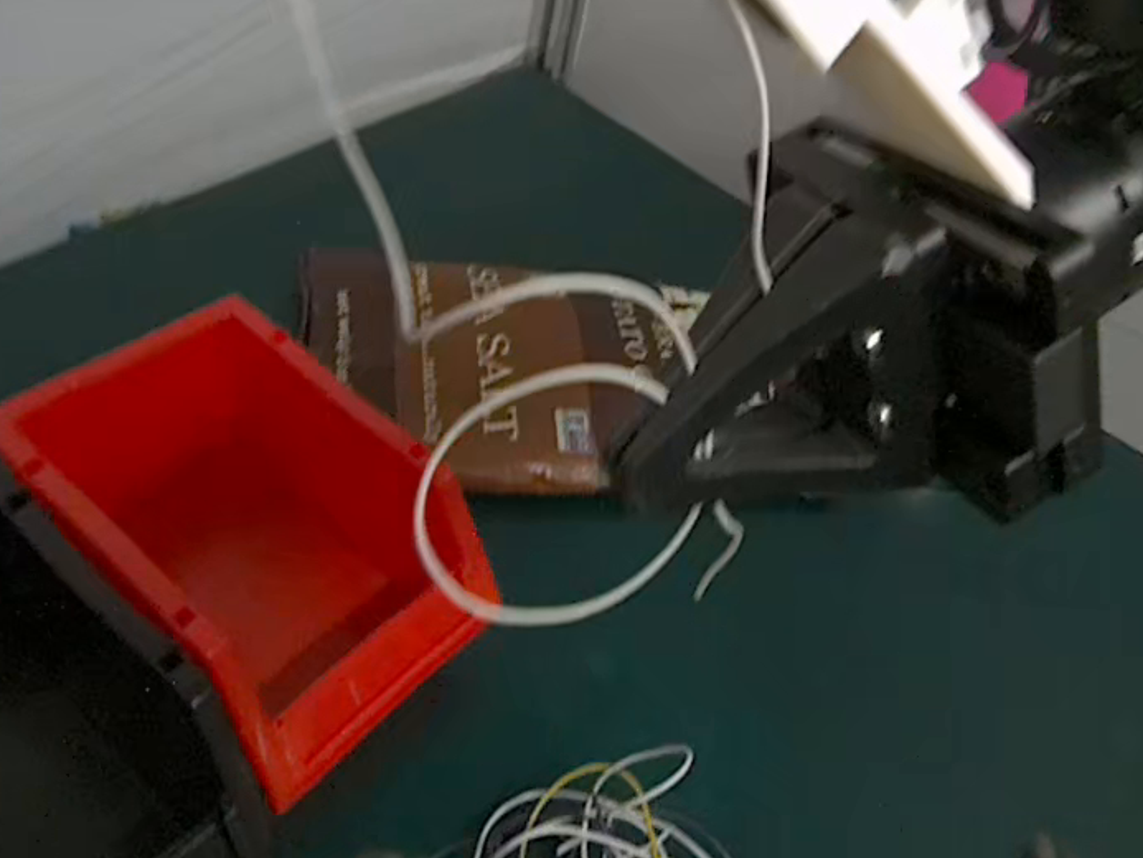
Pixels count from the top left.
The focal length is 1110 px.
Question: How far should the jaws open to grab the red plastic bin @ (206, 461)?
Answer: 11.9 cm

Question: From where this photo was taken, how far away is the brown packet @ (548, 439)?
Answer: 57.4 cm

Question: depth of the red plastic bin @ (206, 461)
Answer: 52.7 cm

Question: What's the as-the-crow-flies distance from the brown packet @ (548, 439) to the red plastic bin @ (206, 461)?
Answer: 16.2 cm

